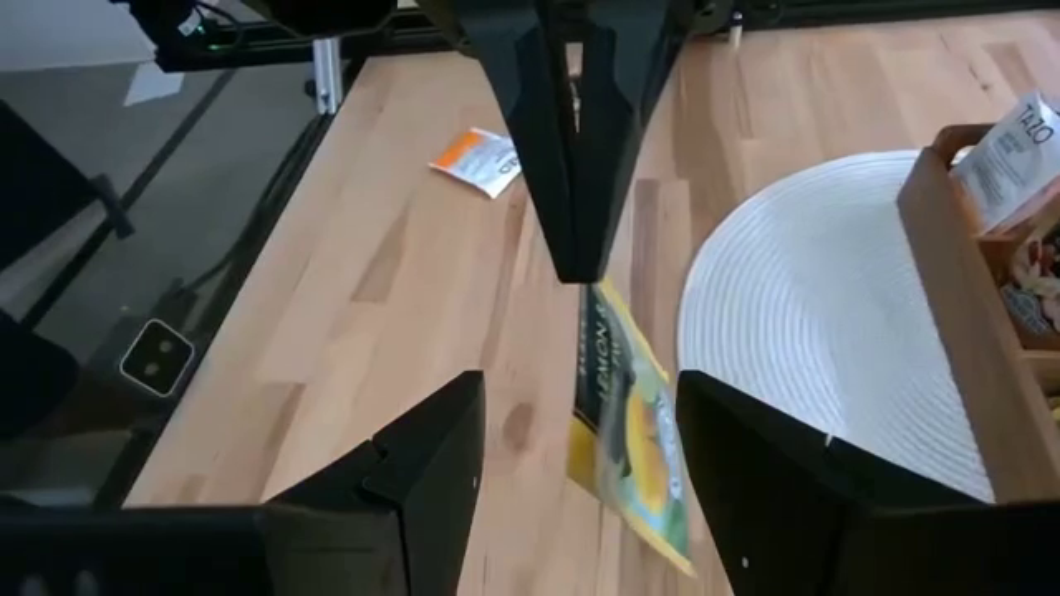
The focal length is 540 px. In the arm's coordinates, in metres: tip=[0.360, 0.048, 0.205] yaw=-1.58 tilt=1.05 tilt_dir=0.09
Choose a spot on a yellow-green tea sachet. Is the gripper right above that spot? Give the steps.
Yellow-green tea sachet: pixel (628, 421)
Going straight down, the gripper lands at: (593, 407)
Error right in the image ~ 0.007 m
Error up in the image ~ 0.004 m
Image right, in the arm's axes = (cos(yaw), sin(yaw)) = (cos(-1.58), sin(-1.58)) = (-0.009, -1.000)
Image up, in the arm's axes = (-sin(yaw), cos(yaw)) = (1.000, -0.009)
Move = error right * image right + error up * image up = 0.007 * (-0.009, -1.000) + 0.004 * (1.000, -0.009) = (0.004, -0.007) m
Goal = tip + move = (0.360, 0.048) + (0.004, -0.007) = (0.364, 0.041) m
Distance to move = sqrt(0.004**2 + (-0.007)**2) = 0.008 m
Lined up (within 0.02 m)? 0.008 < 0.02, so yes
